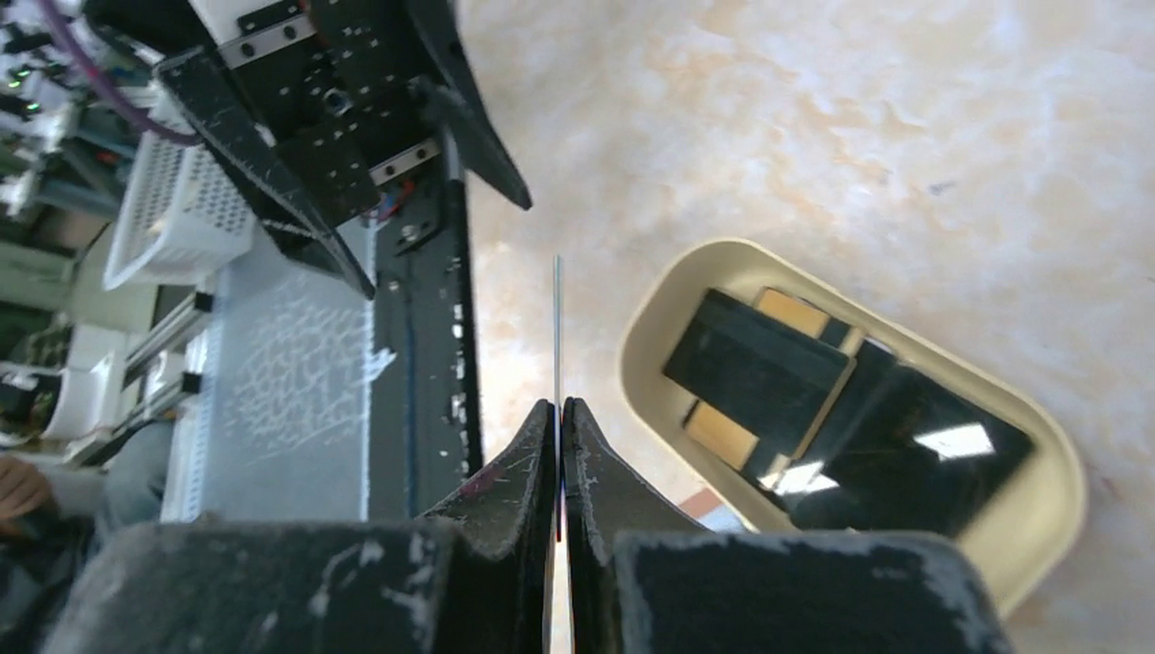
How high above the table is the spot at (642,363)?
0.026 meters.
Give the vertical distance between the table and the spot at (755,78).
0.000 meters.
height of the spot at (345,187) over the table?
0.153 meters.
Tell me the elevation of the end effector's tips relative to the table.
0.172 meters.
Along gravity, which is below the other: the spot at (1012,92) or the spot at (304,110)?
The spot at (1012,92).
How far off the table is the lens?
0.285 meters.
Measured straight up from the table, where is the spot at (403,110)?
0.141 meters.
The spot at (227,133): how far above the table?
0.215 meters.
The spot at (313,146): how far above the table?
0.175 meters.
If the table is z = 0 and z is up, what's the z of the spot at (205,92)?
0.226 meters.
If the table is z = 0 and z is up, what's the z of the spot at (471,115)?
0.135 meters.
